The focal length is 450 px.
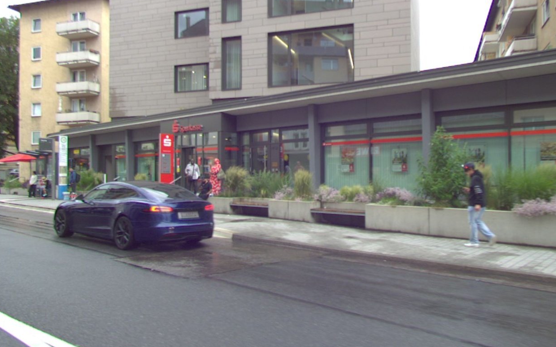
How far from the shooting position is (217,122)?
21.8 metres

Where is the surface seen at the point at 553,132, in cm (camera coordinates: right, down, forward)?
(828, -119, 1327)

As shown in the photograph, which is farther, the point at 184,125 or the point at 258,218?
the point at 184,125

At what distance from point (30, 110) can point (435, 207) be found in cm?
4472

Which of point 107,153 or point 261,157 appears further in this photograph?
point 107,153

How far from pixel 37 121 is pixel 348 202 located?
40687mm

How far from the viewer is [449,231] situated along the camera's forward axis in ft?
35.9

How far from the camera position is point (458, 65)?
14785 millimetres

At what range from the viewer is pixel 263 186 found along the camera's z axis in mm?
16601

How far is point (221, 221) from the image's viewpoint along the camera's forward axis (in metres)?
9.38

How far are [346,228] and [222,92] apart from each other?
1289 centimetres

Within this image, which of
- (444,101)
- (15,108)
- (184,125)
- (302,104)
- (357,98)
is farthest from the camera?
(15,108)

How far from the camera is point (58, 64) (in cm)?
4215

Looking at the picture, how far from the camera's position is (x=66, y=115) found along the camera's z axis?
41.7 m

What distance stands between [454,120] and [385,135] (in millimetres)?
2598

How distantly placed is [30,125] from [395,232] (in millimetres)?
43562

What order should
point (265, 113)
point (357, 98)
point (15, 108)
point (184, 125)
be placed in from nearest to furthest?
1. point (357, 98)
2. point (265, 113)
3. point (184, 125)
4. point (15, 108)

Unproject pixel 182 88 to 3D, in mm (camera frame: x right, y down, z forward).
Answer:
(-6395, -5558, 30317)

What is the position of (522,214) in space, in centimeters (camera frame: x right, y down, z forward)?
(541, 87, 981)

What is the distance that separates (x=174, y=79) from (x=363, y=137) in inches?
653

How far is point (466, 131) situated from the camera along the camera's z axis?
1517 centimetres

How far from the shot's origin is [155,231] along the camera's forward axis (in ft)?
28.7

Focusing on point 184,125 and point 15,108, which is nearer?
point 184,125
